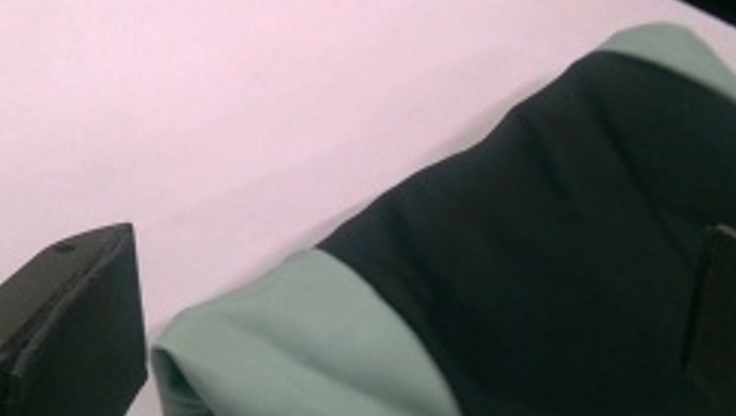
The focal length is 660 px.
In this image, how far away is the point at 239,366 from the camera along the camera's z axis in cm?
13.5

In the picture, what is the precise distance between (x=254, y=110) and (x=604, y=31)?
0.951 ft

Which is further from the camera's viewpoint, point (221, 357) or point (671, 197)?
point (671, 197)

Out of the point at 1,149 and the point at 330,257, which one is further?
the point at 1,149

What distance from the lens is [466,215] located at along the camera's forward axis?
21.6cm

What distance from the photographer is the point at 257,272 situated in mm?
227

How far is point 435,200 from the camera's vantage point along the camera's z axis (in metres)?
0.218

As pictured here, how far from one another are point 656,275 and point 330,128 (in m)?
0.155

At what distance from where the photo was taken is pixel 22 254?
0.679 feet

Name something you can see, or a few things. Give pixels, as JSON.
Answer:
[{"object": "black panel", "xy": [565, 281]}]

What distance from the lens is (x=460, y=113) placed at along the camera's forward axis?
1.123 ft

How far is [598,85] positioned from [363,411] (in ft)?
0.663

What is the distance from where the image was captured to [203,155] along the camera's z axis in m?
0.268

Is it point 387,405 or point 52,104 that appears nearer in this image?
point 387,405

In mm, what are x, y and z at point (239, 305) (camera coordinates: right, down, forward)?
(-29, 22, 148)

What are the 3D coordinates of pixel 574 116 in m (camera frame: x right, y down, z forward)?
(0.083, -0.037, 0.270)

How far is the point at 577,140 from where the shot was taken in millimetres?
258

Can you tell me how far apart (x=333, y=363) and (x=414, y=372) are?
0.063 ft
